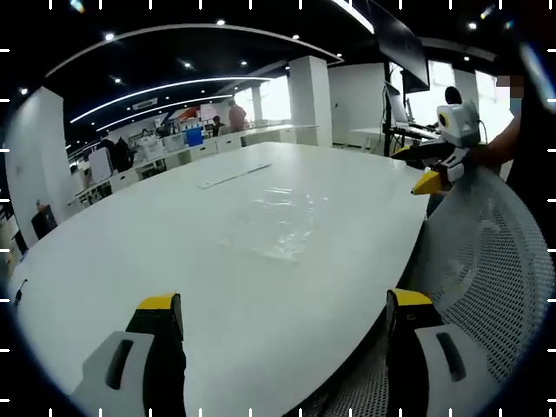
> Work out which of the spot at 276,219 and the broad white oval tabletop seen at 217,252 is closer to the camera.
The broad white oval tabletop seen at 217,252.
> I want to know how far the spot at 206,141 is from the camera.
2.25 m.
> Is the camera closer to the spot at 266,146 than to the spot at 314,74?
Yes.
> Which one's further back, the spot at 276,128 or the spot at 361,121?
The spot at 361,121.
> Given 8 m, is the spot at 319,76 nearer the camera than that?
Yes.
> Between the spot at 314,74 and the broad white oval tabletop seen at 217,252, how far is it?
4.64 m.
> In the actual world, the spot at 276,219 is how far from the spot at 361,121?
4.76 m.
